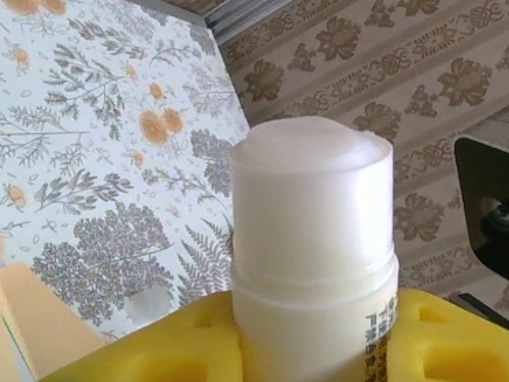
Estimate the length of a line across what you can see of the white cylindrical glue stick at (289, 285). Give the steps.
True size ≈ 2.3 cm
Edge pixels: (233, 286), (395, 284)
Apparent size = √((395 − 233)² + (286 − 284)²) = 162 px
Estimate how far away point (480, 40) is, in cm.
71.0
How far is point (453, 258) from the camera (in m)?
0.710
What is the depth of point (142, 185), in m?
0.520
